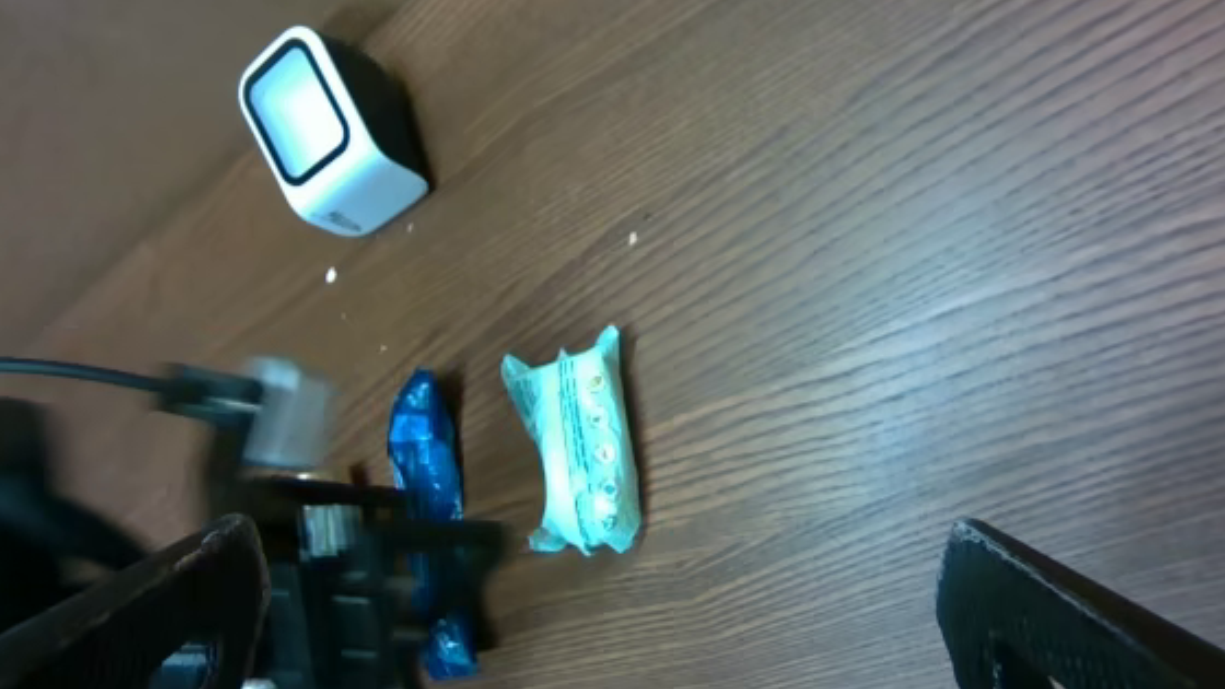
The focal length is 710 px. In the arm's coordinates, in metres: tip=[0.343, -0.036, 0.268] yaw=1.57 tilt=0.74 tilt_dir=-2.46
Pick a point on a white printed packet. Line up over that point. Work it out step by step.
White printed packet: at (567, 394)
Spot straight below the gripper: (898, 434)
Error right in the image ≈ -0.161 m
Error up in the image ≈ 0.017 m
Image right, in the arm's axes = (cos(yaw), sin(yaw)) = (cos(1.57), sin(1.57)) = (0.001, 1.000)
Image up, in the arm's axes = (-sin(yaw), cos(yaw)) = (-1.000, 0.001)
Move = error right · image right + error up · image up = -0.161 · (0.001, 1.000) + 0.017 · (-1.000, 0.001) = (-0.017, -0.161) m
New position = tip + move = (0.343, -0.036) + (-0.017, -0.161) = (0.326, -0.197) m
Distance to move = √((-0.017)² + (-0.161)²) = 0.162 m
Lined up before moving (within 0.02 m)? 0.162 ≥ 0.02, so no
